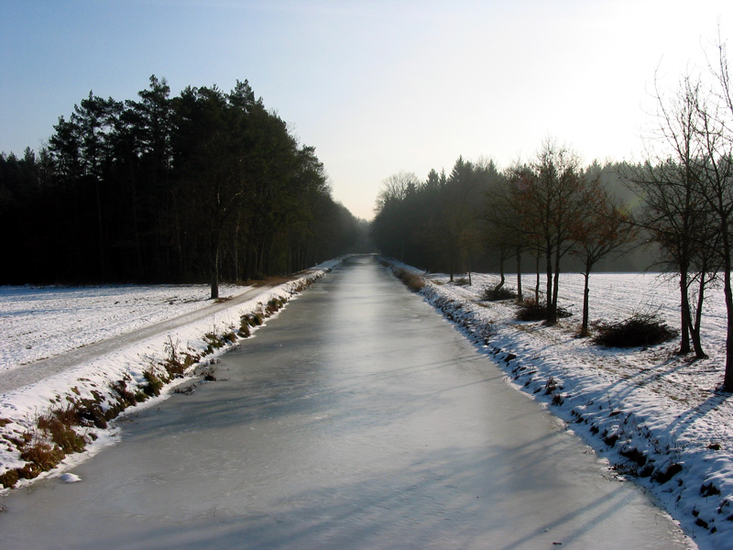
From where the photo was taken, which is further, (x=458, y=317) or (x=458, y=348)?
(x=458, y=317)

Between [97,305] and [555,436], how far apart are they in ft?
78.7

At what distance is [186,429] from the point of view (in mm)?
9227

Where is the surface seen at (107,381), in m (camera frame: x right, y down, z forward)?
(-4.91, 2.03, 10.67)

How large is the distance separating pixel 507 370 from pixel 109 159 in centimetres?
4238

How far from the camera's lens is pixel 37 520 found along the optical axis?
589cm

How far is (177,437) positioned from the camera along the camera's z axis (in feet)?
28.9

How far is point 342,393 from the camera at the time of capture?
11.5 metres

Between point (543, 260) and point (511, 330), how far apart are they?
214ft

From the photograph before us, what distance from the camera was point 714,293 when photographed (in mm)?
32875

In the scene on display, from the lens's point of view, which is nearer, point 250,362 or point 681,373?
point 681,373

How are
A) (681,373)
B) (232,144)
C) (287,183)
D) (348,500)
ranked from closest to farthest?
(348,500) < (681,373) < (232,144) < (287,183)

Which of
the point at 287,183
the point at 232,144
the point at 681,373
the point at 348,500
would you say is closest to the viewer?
the point at 348,500

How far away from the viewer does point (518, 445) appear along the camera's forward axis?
27.5ft

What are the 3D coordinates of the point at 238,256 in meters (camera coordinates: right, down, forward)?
(-11.12, -1.63, 48.91)

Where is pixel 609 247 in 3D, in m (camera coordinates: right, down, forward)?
(7.23, -0.83, 16.72)

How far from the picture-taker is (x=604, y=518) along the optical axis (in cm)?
592

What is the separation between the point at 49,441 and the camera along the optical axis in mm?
7844

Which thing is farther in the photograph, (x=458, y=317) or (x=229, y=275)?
(x=229, y=275)

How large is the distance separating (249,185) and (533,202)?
59.0ft

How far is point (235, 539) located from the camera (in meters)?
5.44

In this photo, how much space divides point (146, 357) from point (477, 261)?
6191cm

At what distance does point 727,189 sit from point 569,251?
11434 mm
